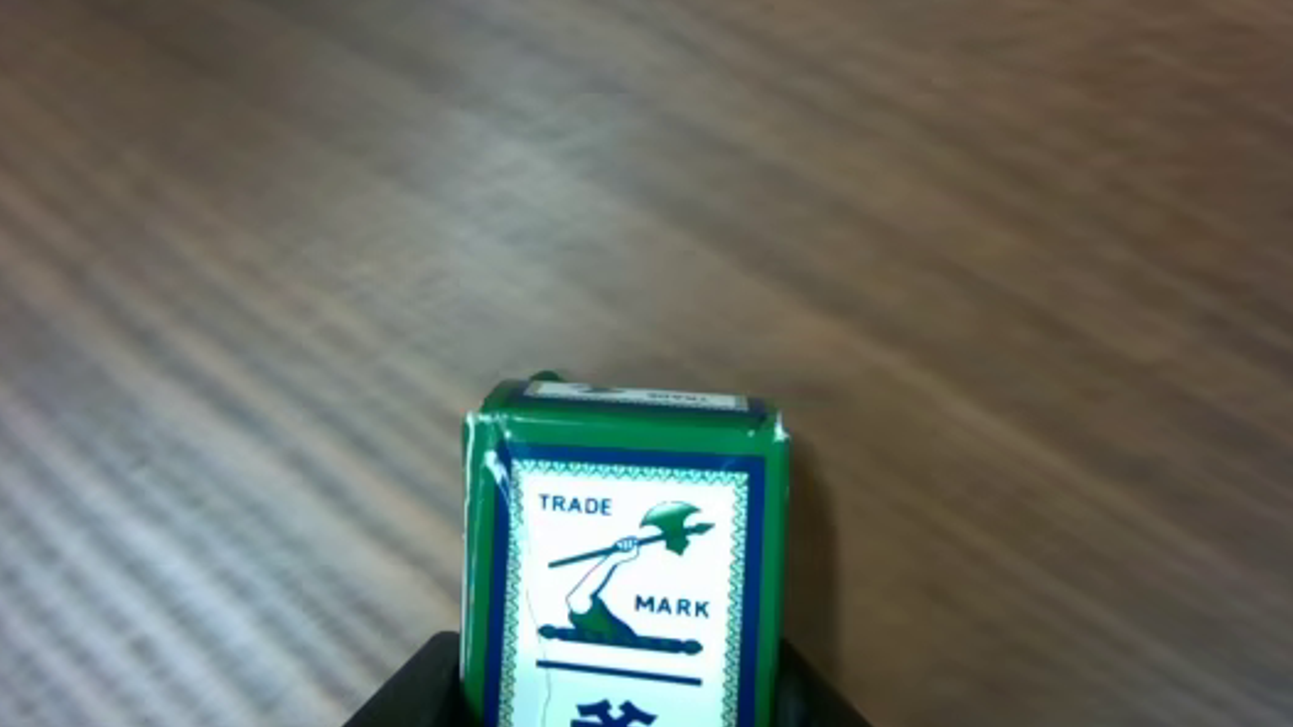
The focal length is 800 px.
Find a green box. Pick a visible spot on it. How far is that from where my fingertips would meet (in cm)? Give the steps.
Where the fingertips would meet: pixel (607, 668), depth ≈ 9.5 cm
Green box: pixel (625, 480), depth ≈ 7.8 cm
Forward = object depth - fingertip depth = 7.8 - 9.5 = -1.7 cm
Right of the fingertips ≈ 0.2 cm
Down from the fingertips ≈ -2.5 cm
Straight-line distance = √(forward² + right² + down²) = √((-1.7)² + 0.2² + (-2.5)²) = 3.0 cm
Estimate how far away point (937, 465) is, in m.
0.10
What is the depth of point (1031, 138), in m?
0.10
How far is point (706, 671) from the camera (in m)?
0.08
